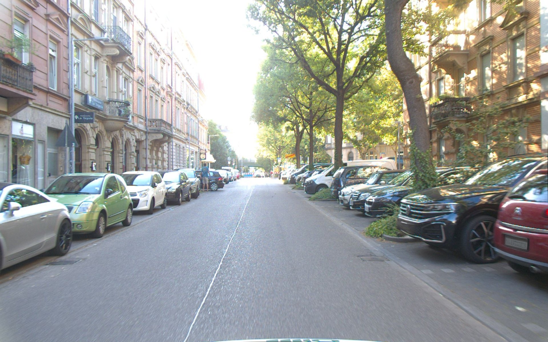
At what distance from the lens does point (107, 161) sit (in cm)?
2714

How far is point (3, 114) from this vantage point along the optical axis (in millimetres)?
15806

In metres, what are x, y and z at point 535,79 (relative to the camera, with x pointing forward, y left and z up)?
(18.23, -10.16, 3.34)

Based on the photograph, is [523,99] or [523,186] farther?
[523,99]

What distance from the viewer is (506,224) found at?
20.6 ft

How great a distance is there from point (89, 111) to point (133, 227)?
1300 centimetres

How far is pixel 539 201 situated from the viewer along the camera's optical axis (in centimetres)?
567

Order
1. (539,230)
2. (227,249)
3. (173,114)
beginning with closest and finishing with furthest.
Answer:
(539,230) → (227,249) → (173,114)

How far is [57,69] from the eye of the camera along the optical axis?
21075 mm

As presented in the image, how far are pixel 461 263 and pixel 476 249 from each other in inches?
12.2

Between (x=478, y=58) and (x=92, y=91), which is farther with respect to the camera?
(x=92, y=91)

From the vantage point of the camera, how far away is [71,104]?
21718 millimetres

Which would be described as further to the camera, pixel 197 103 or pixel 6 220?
pixel 197 103

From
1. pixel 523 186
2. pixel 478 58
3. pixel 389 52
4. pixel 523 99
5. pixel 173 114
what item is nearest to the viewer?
pixel 523 186

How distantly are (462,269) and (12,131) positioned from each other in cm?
1614

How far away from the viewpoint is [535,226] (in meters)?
5.64

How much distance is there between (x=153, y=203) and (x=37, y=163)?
5.75 meters

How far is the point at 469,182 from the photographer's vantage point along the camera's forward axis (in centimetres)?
872

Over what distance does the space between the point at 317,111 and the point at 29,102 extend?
73.2ft

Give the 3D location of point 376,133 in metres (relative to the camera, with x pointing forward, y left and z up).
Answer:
(44.06, -9.37, 3.18)

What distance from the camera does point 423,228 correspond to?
7749 millimetres

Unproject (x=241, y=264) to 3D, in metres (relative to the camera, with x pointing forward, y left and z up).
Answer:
(7.36, 0.58, -1.47)

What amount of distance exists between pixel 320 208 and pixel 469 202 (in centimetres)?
1117
